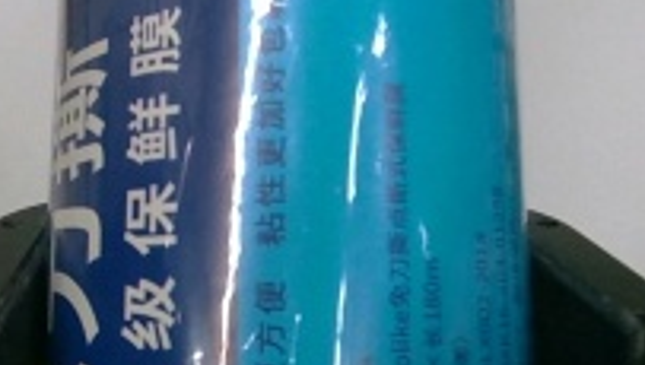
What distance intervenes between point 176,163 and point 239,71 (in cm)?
1.1

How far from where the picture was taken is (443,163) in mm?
73

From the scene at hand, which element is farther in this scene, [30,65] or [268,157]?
[30,65]

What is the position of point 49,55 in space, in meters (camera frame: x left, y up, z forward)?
(0.135, 0.064, 0.325)

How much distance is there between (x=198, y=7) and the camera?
0.07m

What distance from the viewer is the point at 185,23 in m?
0.07

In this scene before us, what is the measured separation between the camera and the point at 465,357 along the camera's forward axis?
7.0 centimetres

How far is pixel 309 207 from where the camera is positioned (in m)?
0.07

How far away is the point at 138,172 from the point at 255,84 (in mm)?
15

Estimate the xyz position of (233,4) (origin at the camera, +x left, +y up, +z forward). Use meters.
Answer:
(0.009, 0.018, 0.070)

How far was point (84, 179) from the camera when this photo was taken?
7.2 centimetres

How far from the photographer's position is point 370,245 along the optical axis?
0.07 m

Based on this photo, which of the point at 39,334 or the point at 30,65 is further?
the point at 30,65

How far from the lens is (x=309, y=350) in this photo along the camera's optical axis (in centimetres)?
6.4

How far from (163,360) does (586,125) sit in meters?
0.29

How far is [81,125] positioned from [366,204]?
0.03 m

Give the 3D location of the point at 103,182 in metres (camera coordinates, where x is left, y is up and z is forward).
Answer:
(0.023, 0.000, 0.071)

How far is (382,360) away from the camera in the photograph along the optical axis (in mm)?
66

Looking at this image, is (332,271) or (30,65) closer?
(332,271)
